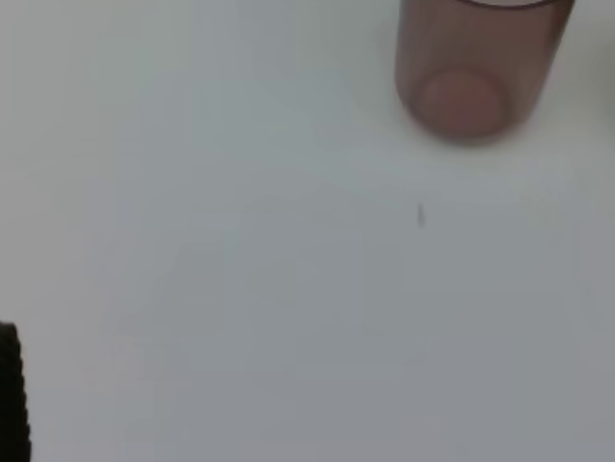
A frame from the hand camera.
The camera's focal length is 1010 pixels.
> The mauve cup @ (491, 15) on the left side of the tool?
No.
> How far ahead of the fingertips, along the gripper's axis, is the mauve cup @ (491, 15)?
9.4 inches.
